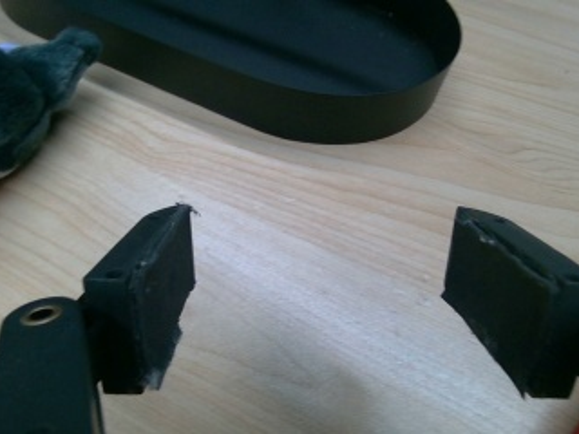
Can you tell how far pixel (451, 40) is from the camera (centimeters)? Leave out the unit. 21.8
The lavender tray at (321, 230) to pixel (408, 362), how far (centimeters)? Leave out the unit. Not in this picture.
How far from the camera would you say pixel (89, 138) is (centimeters)? Leave out the unit. 18.2
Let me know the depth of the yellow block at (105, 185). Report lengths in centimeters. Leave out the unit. Yellow block not found.
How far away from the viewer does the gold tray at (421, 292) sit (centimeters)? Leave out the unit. Not in the image.
Find the distance between the tray at (339, 116) and pixel (453, 210). Report lengths in centimeters. Leave out the unit. 6.7
